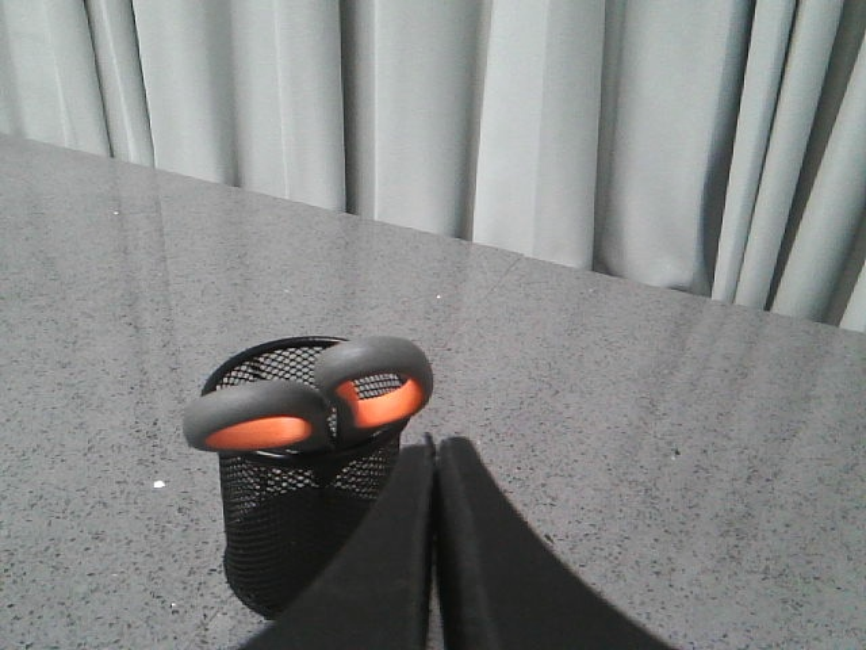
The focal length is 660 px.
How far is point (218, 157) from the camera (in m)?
0.815
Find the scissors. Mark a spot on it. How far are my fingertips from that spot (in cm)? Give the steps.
Where the fingertips would meet: pixel (442, 491), depth ≈ 11.7 cm
Scissors: pixel (359, 369), depth ≈ 18.3 cm
Forward = object depth - fingertip depth = 18.3 - 11.7 = 6.6 cm
Right of the fingertips ≈ -2.3 cm
Down from the fingertips ≈ -1.6 cm
Distance = √(forward² + right² + down²) = √(6.6² + (-2.3)² + (-1.6)²) = 7.2 cm
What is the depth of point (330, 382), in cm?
18.8
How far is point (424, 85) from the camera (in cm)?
68.0
